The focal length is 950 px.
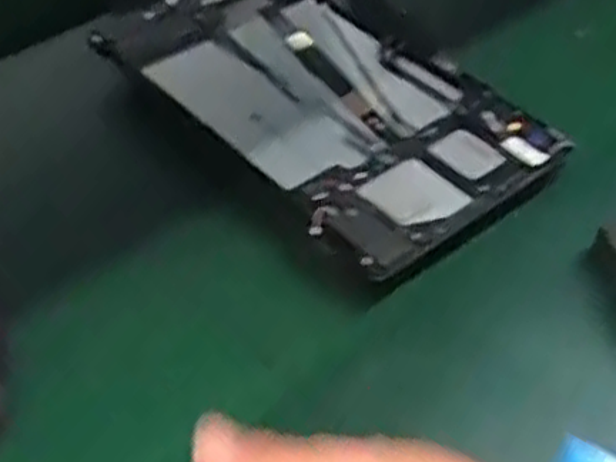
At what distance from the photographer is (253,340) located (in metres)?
0.431

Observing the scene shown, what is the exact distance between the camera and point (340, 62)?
1.794 ft

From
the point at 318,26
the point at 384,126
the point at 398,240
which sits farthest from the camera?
the point at 318,26

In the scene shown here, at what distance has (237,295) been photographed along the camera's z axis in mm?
443

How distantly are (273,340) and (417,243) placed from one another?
0.081 meters

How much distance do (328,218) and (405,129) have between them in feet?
0.255

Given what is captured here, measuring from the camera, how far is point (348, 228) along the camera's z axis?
17.58 inches

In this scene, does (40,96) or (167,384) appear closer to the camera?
(167,384)

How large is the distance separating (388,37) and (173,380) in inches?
10.25

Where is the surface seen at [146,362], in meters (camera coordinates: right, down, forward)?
(-0.072, 0.058, 0.421)

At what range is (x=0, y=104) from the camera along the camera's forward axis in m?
0.500

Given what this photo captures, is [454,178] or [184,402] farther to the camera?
[454,178]

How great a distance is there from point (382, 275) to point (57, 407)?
153 millimetres

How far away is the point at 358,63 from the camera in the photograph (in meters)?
0.546

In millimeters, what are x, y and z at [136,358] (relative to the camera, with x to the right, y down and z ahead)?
(-76, 57, 422)

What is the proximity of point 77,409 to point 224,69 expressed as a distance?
0.224m

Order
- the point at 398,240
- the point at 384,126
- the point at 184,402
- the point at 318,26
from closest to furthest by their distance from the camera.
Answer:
the point at 184,402
the point at 398,240
the point at 384,126
the point at 318,26

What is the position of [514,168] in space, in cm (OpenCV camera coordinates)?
(10.5, -3.1, 48.7)

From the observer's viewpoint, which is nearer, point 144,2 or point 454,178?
point 454,178

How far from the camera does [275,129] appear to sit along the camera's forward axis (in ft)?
1.647

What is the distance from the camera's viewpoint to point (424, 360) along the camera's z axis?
43.8 centimetres

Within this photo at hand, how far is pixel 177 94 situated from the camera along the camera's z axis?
50.8cm

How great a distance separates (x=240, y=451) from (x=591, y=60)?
0.676m
